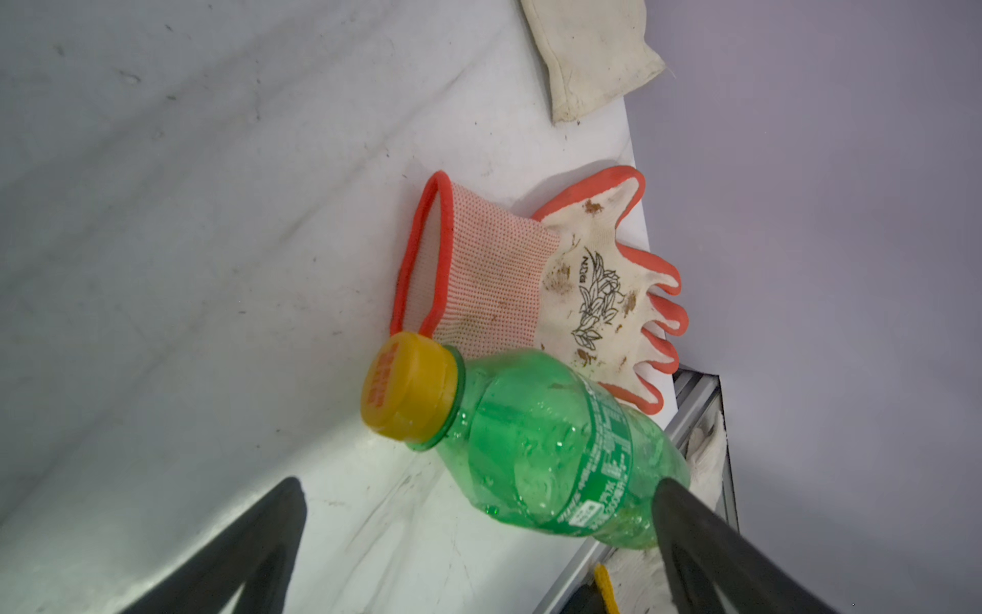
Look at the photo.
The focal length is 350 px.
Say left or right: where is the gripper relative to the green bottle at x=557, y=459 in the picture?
left

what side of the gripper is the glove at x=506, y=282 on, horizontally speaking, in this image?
right

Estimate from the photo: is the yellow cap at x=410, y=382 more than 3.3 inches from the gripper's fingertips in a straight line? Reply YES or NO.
NO

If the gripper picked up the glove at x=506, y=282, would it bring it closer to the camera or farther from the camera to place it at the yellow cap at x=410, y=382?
closer

